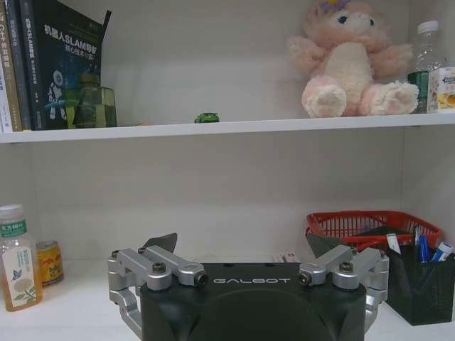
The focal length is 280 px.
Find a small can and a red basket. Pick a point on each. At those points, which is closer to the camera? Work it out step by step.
Small can: pixel (50, 253), depth ≈ 62.7 cm
Red basket: pixel (342, 225), depth ≈ 71.8 cm
Compare the depths: 62.7 < 71.8
Closer: small can
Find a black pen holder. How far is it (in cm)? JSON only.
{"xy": [421, 287], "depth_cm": 45.5}
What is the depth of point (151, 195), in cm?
73.9
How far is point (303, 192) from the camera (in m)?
0.722
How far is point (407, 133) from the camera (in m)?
0.680
